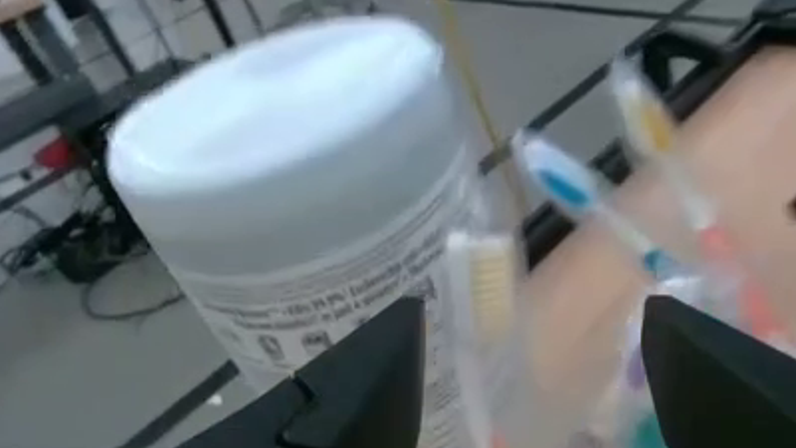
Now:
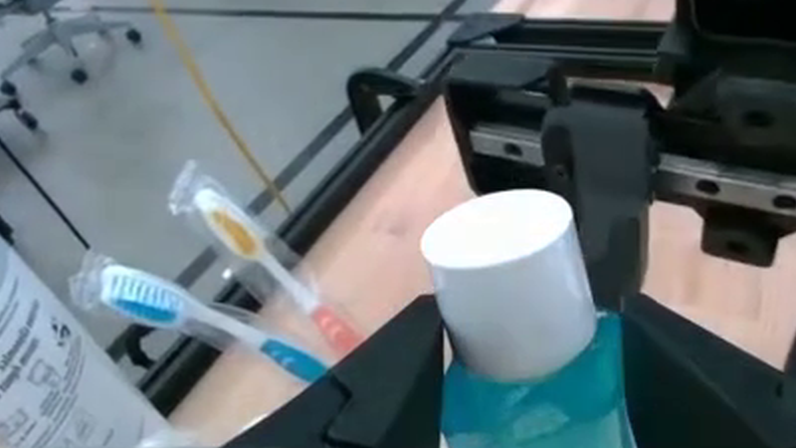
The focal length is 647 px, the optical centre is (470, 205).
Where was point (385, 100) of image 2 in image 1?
[682, 65]
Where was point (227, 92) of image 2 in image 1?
[451, 71]
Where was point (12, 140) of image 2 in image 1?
hidden
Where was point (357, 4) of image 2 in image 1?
out of view
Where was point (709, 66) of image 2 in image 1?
moved
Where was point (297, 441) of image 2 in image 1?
on the gripper
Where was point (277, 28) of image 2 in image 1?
[503, 15]
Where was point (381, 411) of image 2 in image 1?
on the gripper
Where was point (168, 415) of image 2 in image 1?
hidden
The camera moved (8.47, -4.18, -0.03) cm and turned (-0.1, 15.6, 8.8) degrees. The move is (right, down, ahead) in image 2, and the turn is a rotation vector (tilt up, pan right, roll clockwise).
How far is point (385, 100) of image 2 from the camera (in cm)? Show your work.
Same point in image 1: (682, 65)
Lens distortion: small
Corrected for the turn = (682, 65) rotated by (0.1, -15.6, -8.8) degrees = (477, 54)
Parallax in x = 477 - 385 = 92 px
Pixels from centre = 477 - 470 = 7 px
Depth = (focal length * move right - pixels from centre * move ahead) / parallax = (647 * 8.47 - 7 * (-0.03)) / 92 = (5480.09 - (-0.21)) / 92 = 5480.3 / 92 = 59.6 cm
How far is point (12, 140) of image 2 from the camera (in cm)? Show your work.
Same point in image 1: hidden, so can't triangulate
Depth by eye ~ 268.3 cm
